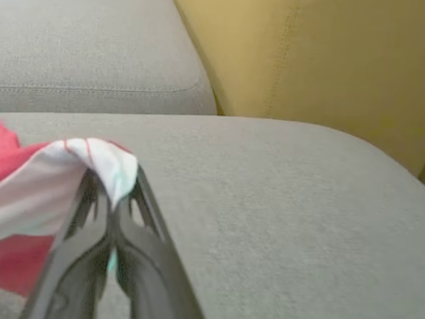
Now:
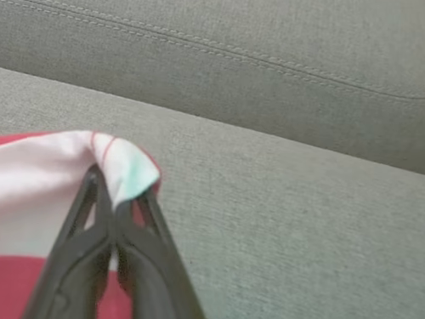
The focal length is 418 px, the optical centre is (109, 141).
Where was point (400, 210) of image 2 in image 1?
[141, 116]
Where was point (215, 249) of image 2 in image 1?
[54, 134]
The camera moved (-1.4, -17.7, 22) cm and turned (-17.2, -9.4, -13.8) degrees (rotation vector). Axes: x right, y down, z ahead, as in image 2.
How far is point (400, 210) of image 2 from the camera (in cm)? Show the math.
Same point in image 1: (141, 116)
Lens distortion: too large to triangulate
Estimated depth ≈ 20.4 cm
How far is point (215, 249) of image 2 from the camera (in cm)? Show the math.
Same point in image 1: (54, 134)
Lens distortion: small
Corrected for the turn = (54, 134) rotated by (17.2, 9.4, 13.8) degrees = (141, 0)
Shift in y = 0 - 249 = -249 px
Pixels from centre = 0 - 141 = -141 px
Depth = (focal length · move down - pixels from centre · move ahead) / shift = (418 · (-17.7) - (-141) · 22) / (-249) = (-7398.6 - (-3102)) / (-249) = -4296.6 / (-249) = 17.3 cm
